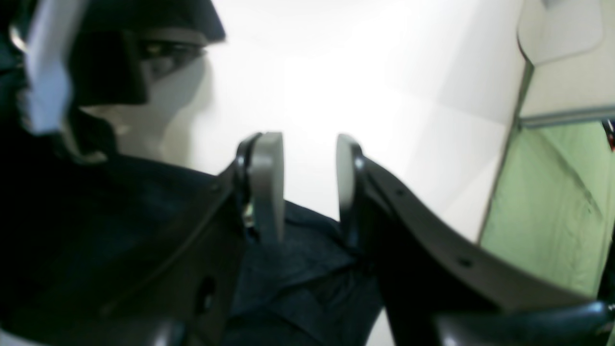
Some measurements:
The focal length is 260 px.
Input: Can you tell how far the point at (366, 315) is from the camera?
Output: 24.2 cm, roughly.
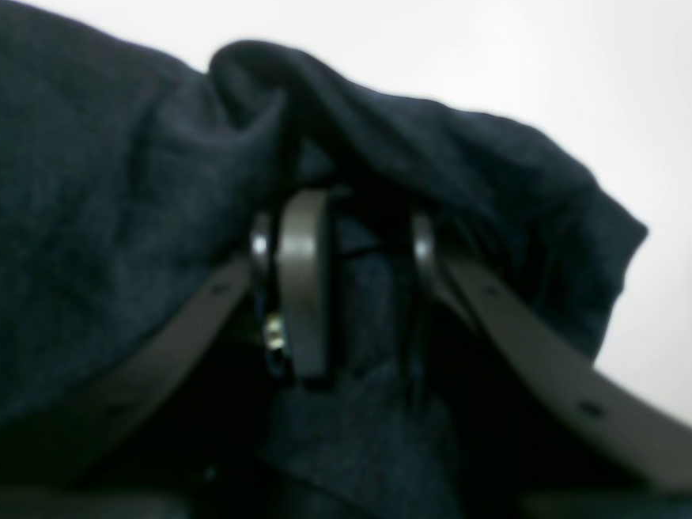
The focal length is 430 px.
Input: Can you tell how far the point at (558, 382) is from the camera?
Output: 6.3 cm, roughly.
